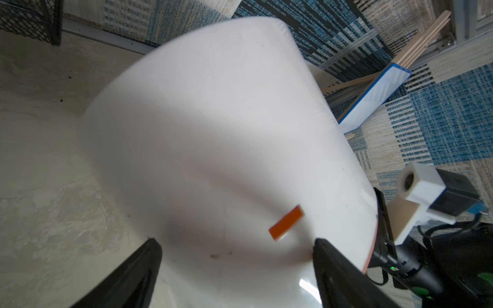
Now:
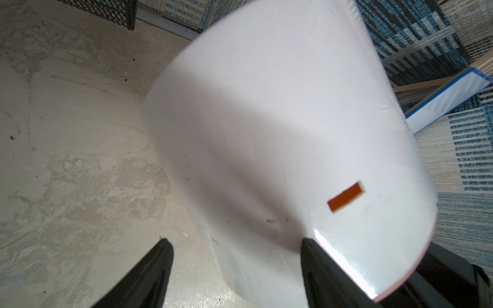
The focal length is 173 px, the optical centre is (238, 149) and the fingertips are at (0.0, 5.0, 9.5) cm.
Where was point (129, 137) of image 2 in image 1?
[71, 163]
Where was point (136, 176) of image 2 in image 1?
[83, 206]
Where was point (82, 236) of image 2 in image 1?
[15, 291]
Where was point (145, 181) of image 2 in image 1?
[96, 210]
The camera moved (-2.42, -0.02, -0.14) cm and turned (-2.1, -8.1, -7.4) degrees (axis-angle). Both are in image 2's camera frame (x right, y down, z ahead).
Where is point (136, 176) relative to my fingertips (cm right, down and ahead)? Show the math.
In image 1: (83, 206)
Lens distortion: small
With the camera's turn undone = (83, 206) rotated by (2.1, 8.1, 7.4) degrees = (119, 177)
Shift in x = 119 - 136 = -17 px
Pixels from centre = 119 - 238 = -119 px
Depth = (focal length * move right - pixels from centre * move ahead) / shift = (173 * (-2.42) - (-119) * (-0.14)) / (-17) = (-418.66 - 16.66) / (-17) = -435.32 / (-17) = 25.6 cm
Right of the camera ≈ -15.1 cm
Down from the camera ≈ 3.7 cm
From the fingertips = (right, down, depth) - fingertips = (-15.1, 3.7, 25.6) - (0.0, 5.0, 9.5) = (-15.1, -1.3, 16.1) cm
Would closing now pinch that exact spot? no
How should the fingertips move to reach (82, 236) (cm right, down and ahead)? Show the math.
In image 1: (15, 291)
Lens distortion: small
With the camera's turn undone = (15, 291) rotated by (2.1, 8.1, 7.4) degrees = (62, 238)
Shift in x = 62 - 82 = -20 px
Pixels from centre = 62 - 238 = -176 px
Depth = (focal length * move right - pixels from centre * move ahead) / shift = (173 * (-2.42) - (-176) * (-0.14)) / (-20) = (-418.66 - 24.64) / (-20) = -443.3 / (-20) = 22.2 cm
Right of the camera ≈ -20.1 cm
Down from the camera ≈ 10.5 cm
From the fingertips = (right, down, depth) - fingertips = (-20.1, 10.5, 22.2) - (0.0, 5.0, 9.5) = (-20.1, 5.5, 12.7) cm
Would closing now pinch that exact spot? no
